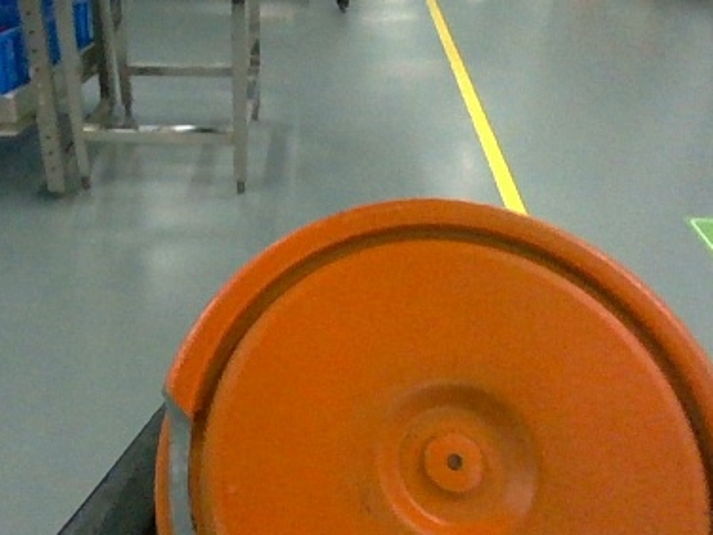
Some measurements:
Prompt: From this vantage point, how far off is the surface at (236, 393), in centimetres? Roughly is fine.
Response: 7

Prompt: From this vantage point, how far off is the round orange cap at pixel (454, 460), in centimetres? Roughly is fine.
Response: 7

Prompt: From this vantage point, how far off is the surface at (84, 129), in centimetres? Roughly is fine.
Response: 211

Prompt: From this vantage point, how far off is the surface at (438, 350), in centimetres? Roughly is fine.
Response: 7

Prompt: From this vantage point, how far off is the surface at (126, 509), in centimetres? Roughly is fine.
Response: 7

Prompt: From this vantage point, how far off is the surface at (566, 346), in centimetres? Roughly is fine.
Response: 7

